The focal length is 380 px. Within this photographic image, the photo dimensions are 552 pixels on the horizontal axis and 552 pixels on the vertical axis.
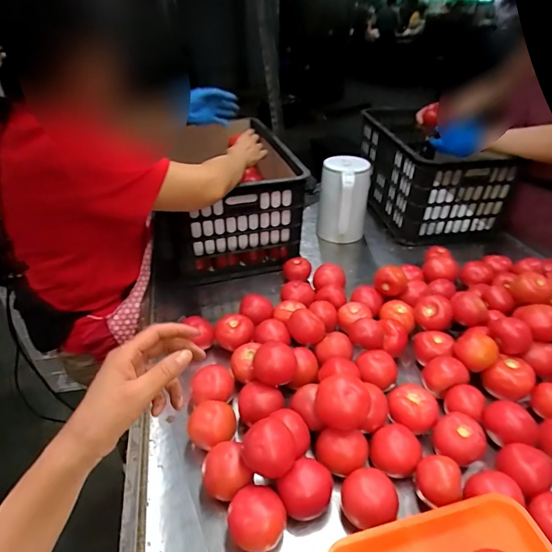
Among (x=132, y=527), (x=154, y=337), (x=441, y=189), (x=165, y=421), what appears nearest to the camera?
(x=154, y=337)

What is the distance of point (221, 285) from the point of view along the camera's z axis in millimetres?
969

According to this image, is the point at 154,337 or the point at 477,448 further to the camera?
the point at 477,448

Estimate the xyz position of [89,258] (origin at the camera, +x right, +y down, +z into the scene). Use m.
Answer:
(-0.374, -0.036, 0.772)

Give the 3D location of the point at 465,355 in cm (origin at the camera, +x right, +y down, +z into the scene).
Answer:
(33.8, 14.2, 68.0)

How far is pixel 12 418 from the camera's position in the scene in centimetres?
186.8

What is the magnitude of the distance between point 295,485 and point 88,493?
1242 millimetres

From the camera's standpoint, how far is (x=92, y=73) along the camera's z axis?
601mm

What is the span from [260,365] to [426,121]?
96.7cm

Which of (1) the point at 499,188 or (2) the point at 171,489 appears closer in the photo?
(2) the point at 171,489

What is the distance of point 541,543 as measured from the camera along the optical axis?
1.261 feet

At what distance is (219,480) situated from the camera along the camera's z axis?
1.719 ft

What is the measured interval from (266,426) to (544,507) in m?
0.37

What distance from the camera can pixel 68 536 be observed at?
1354mm

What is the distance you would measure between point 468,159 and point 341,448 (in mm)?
793

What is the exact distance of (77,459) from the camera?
0.999 feet

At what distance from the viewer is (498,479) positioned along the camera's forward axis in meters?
0.51

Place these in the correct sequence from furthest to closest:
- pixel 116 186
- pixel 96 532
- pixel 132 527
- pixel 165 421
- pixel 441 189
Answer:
pixel 96 532 → pixel 441 189 → pixel 116 186 → pixel 165 421 → pixel 132 527

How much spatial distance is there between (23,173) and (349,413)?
0.63 meters

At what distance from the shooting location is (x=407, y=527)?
40.1 centimetres

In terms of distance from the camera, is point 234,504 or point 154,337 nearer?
point 154,337

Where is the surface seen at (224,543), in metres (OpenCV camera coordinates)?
(-0.067, 0.351, 0.502)

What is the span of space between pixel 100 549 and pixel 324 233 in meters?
1.33
